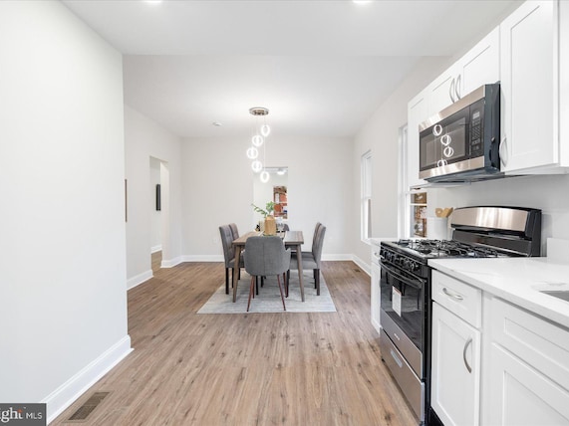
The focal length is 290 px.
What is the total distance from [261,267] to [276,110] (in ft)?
8.45

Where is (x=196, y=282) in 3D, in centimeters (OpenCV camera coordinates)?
(-140, 111, 468)

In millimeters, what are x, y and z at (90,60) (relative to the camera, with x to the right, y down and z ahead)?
(-1362, -1076, 2082)

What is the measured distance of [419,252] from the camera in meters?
1.68

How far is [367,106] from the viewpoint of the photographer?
431 cm

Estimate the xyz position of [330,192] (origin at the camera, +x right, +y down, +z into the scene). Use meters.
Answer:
(1.03, -0.45, 6.37)

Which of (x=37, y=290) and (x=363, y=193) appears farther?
(x=363, y=193)

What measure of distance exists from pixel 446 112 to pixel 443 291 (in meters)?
1.12

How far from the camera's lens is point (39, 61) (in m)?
1.67

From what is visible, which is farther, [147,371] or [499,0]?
[147,371]

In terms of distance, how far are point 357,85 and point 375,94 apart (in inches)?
16.7

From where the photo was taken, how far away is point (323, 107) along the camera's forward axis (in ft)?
14.5

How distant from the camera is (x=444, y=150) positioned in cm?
182

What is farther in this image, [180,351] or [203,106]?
[203,106]

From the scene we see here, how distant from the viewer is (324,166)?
634 cm

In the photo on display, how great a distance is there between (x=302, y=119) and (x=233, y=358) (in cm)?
398

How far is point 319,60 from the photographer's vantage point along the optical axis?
2952 mm

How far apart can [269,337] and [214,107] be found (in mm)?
3392

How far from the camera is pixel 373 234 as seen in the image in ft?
14.7

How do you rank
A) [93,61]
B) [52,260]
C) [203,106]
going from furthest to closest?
[203,106], [93,61], [52,260]

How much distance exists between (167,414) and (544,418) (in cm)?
180

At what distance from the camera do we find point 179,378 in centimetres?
206

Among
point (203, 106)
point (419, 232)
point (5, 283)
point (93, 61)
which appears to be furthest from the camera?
point (203, 106)
